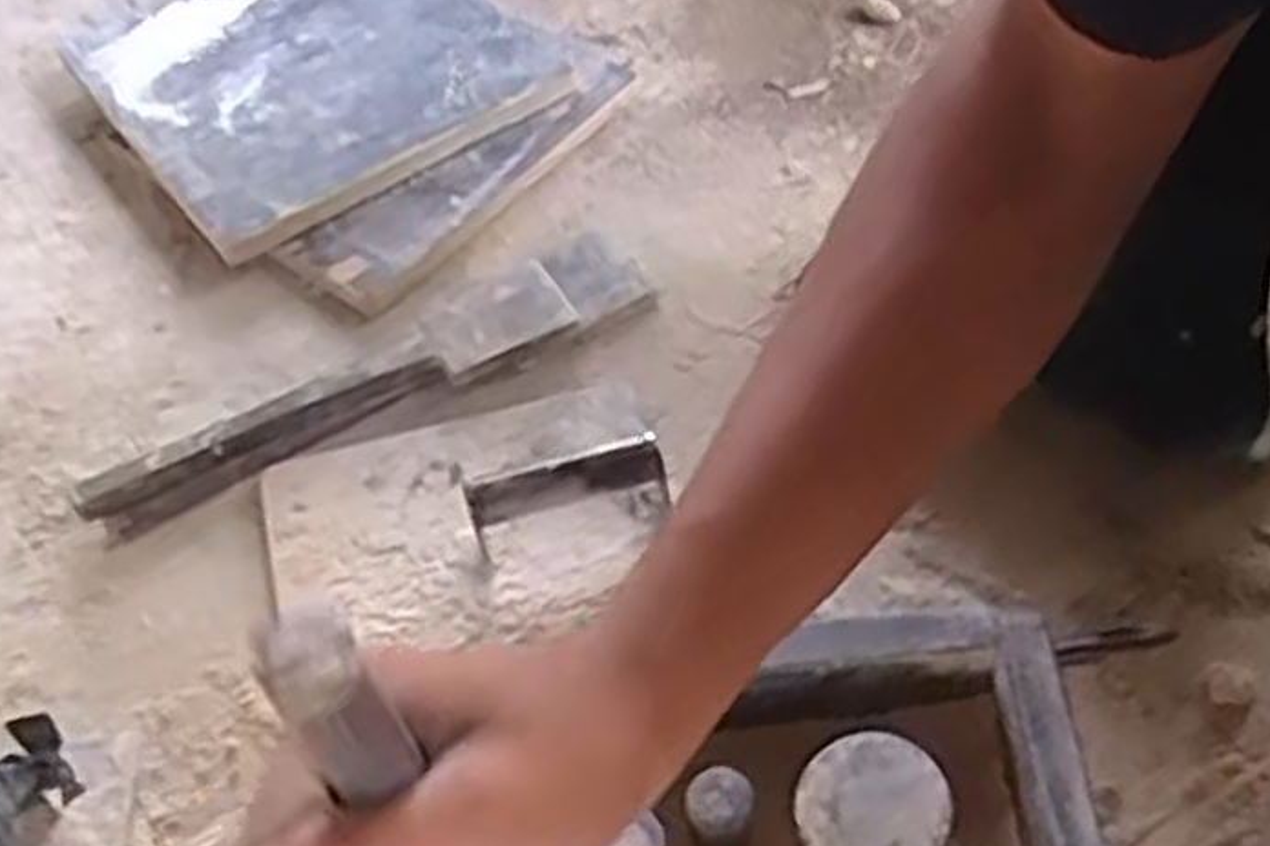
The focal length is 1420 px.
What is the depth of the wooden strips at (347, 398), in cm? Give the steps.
Edges: (86, 519), (629, 259)
True size ≈ 33.4 cm
Size in pixels = sqrt((629 - 86)^2 + (519 - 259)^2) = 602 px
Depth = focal length * true size / size in pixels = 1420 * 33.4 / 602 = 78.8 cm
